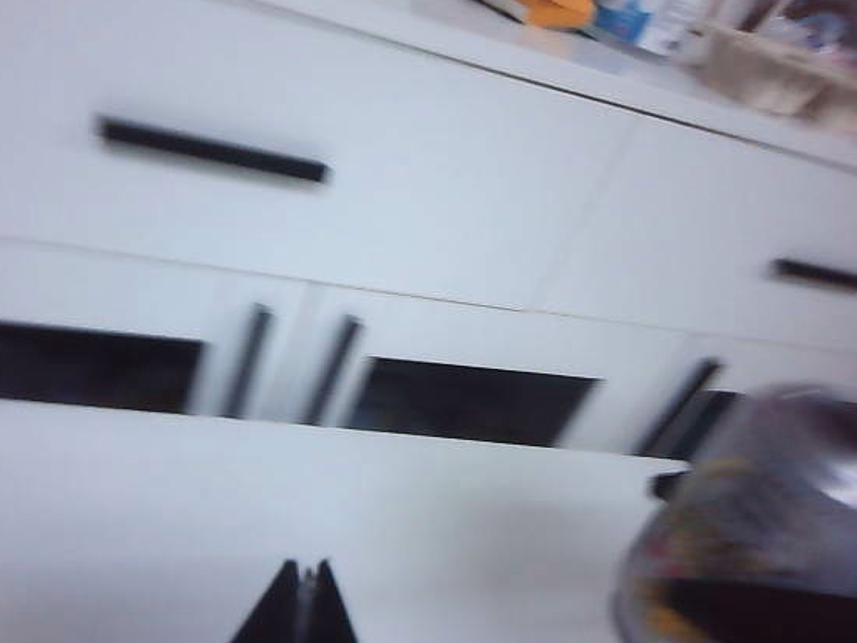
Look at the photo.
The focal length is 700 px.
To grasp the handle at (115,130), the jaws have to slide left.
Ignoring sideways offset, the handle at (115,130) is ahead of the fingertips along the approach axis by 14.4 in.
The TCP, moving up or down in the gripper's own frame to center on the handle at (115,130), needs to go 1.5 in down.
